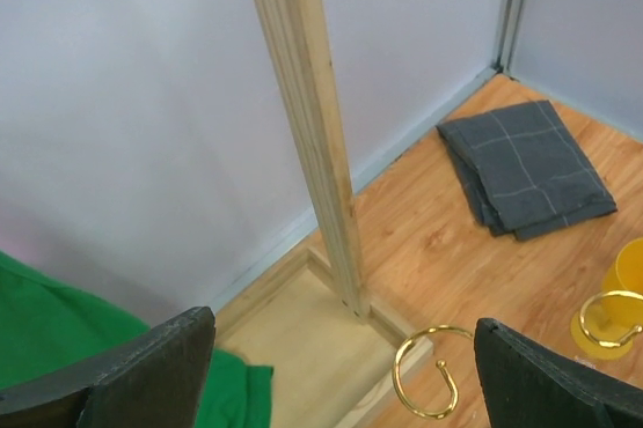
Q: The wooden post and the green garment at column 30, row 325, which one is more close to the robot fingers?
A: wooden post
